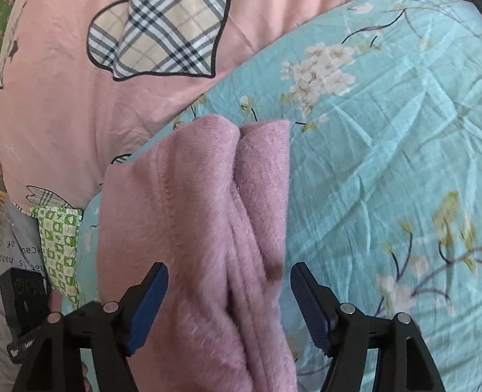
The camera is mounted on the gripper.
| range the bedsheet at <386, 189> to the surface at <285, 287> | 0.089 m |
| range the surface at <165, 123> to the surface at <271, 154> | 0.211 m |
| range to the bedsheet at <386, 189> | 0.098 m |
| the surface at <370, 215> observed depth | 0.103 m |
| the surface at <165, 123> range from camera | 0.283 m |
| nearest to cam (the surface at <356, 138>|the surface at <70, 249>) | The surface at <356, 138> |
